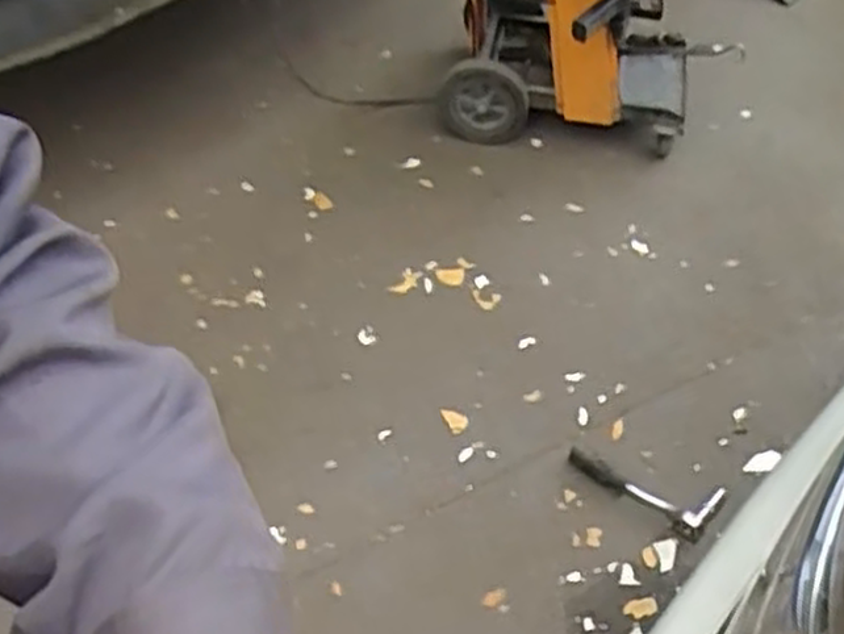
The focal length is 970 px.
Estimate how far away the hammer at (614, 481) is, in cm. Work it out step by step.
Opposite edges: (567, 460), (724, 503)
Real size across the view ≈ 26.7 cm
Size in pixels = √((724 − 567)² + (503 − 460)²) = 163 px
Depth = focal length × real size ÷ size in pixels = 970 × 26.7 ÷ 163 = 158.9 cm
